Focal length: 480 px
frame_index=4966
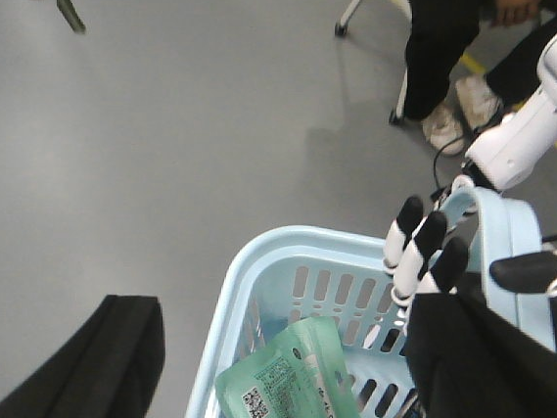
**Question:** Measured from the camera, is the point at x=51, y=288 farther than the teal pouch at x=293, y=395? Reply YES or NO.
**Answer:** YES.

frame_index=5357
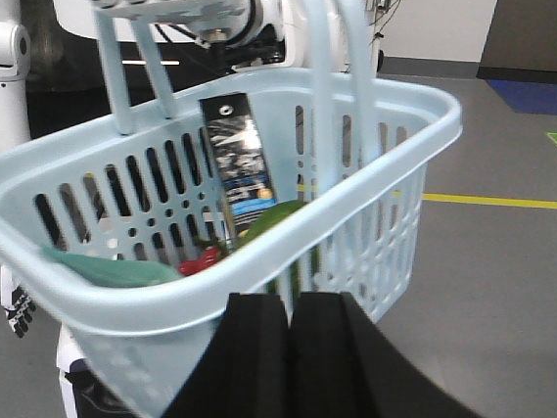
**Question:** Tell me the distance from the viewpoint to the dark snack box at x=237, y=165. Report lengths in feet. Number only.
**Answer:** 1.4

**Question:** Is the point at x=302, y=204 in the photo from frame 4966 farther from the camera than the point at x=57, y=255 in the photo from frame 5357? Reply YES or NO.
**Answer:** YES.

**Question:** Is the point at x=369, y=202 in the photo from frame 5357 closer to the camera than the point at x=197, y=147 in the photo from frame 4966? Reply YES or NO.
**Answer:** YES.

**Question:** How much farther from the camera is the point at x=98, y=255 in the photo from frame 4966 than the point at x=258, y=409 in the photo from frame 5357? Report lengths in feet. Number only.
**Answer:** 4.1

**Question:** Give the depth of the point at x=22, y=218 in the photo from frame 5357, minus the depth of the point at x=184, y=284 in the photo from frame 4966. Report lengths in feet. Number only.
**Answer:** -3.3

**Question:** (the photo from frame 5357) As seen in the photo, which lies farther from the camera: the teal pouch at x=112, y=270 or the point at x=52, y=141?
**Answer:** point at x=52, y=141

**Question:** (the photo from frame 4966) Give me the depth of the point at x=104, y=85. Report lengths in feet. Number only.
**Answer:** 5.6

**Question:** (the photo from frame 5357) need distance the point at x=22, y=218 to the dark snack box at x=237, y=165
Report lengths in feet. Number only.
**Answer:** 0.6

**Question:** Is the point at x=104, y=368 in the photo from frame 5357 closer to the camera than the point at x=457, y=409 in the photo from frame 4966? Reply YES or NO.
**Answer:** NO.

